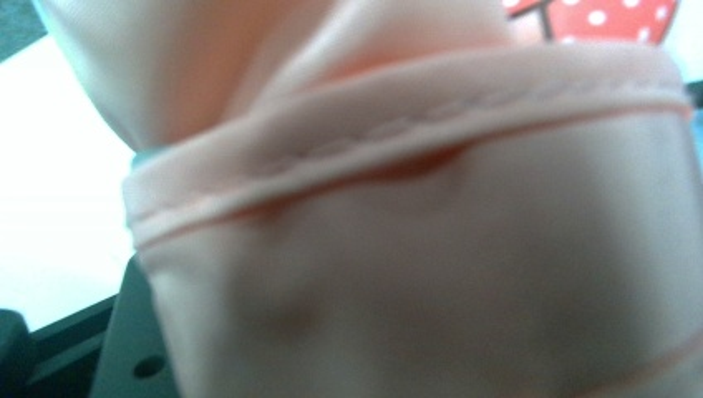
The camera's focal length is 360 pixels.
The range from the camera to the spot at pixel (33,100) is 265 millimeters.
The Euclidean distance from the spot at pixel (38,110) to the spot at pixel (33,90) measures 19 millimeters.
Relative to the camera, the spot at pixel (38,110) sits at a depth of 263 millimeters.
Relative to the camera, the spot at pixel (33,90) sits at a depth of 268 millimeters.
